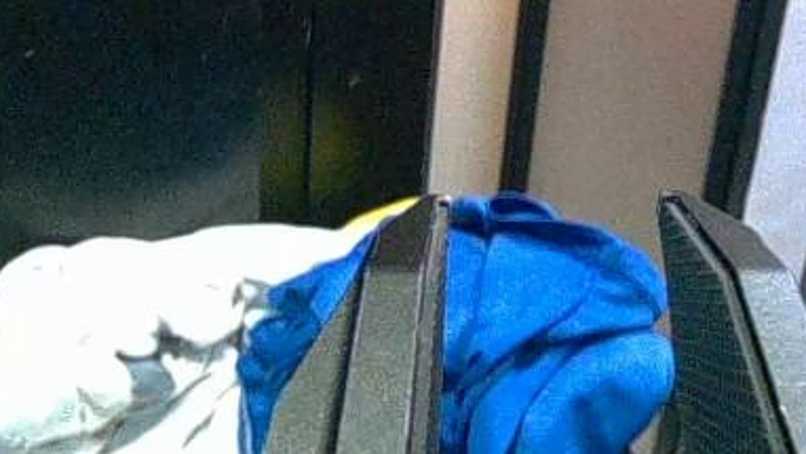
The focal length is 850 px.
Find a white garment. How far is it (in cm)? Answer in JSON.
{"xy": [11, 398], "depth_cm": 38.0}
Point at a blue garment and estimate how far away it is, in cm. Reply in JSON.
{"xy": [560, 370], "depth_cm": 37.2}
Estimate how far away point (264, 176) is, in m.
0.564
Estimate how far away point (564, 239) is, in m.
0.426
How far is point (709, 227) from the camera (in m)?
0.100
